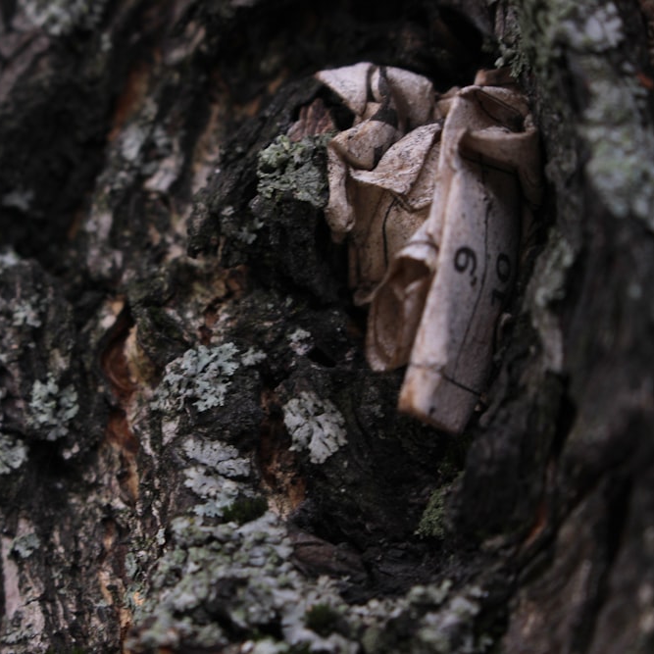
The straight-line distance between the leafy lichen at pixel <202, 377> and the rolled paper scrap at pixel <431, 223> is 50 millimeters.
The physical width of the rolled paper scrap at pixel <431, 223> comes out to 35 millimeters.
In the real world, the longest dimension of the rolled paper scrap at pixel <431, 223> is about 58 millimeters.
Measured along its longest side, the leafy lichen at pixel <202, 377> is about 20 millimeters.
